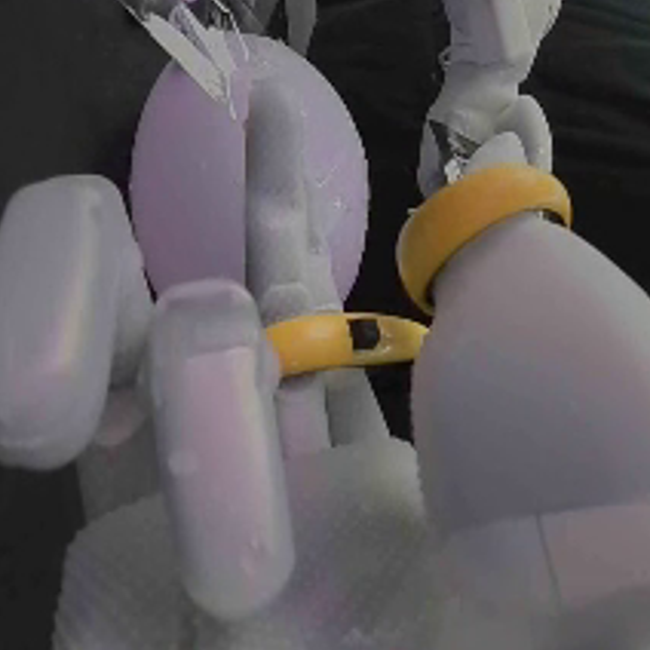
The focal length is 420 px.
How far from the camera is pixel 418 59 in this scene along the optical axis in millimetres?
1125

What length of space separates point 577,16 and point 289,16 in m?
1.366

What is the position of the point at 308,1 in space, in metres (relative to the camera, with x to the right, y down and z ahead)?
(-0.045, -0.450, 0.639)

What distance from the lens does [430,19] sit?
120.9 centimetres

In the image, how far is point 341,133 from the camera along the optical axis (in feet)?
0.780

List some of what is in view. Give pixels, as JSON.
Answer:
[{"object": "yellow handles", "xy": [439, 259]}]

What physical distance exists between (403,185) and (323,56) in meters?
0.482

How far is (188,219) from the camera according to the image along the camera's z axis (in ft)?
0.679

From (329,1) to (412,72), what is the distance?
45.1cm

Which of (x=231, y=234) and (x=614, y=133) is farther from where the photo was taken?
(x=614, y=133)

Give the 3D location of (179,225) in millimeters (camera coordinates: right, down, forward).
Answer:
(-77, -40, 210)

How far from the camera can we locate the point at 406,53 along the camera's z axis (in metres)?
1.144

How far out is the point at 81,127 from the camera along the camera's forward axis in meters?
0.216

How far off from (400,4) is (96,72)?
1.361 metres

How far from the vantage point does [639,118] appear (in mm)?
1010

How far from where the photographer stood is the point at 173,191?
0.206m

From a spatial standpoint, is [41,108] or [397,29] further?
[397,29]

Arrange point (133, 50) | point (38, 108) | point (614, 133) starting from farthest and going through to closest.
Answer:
1. point (614, 133)
2. point (133, 50)
3. point (38, 108)
